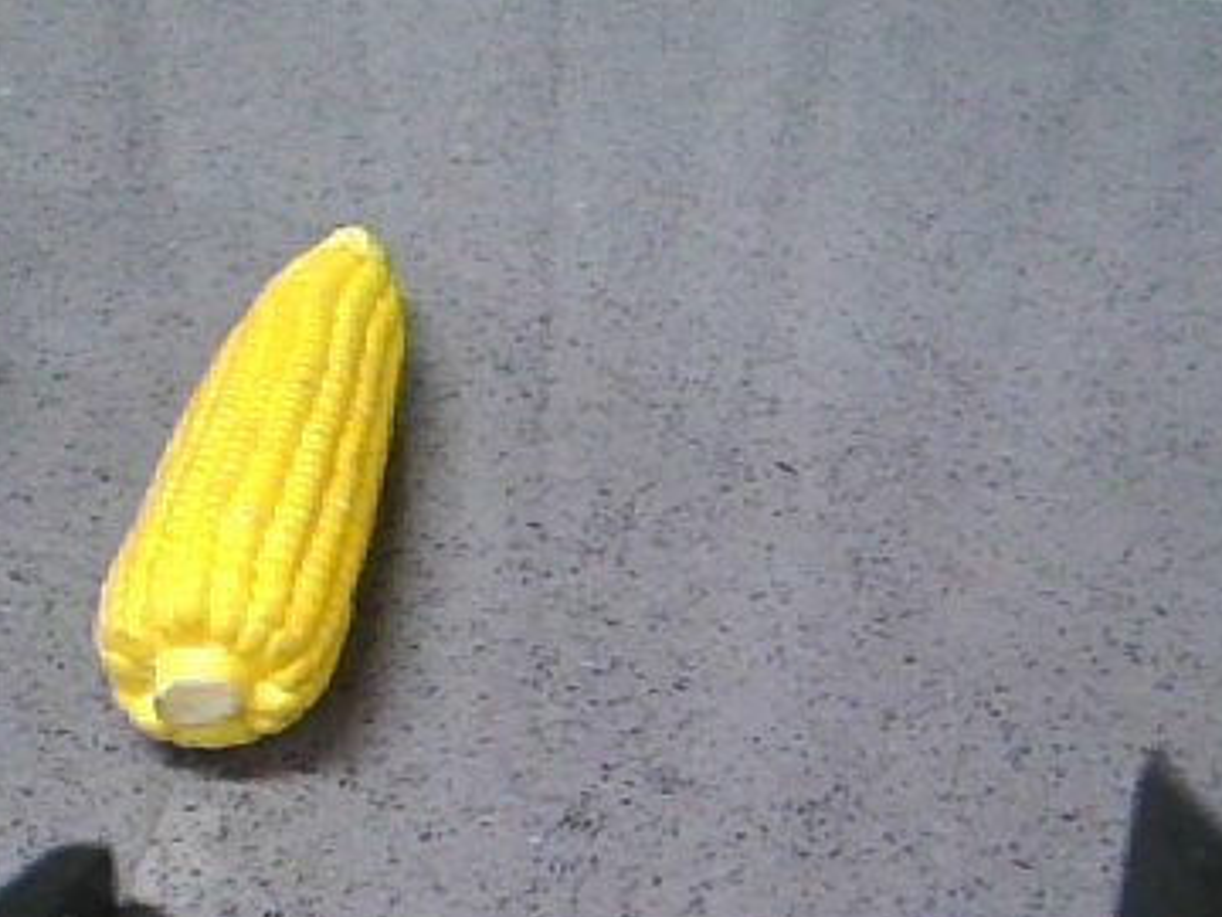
Query: Planning a pinch grasp: is the corn narrower than the 4 in finger gap?
(1) No (2) Yes
Result: 2
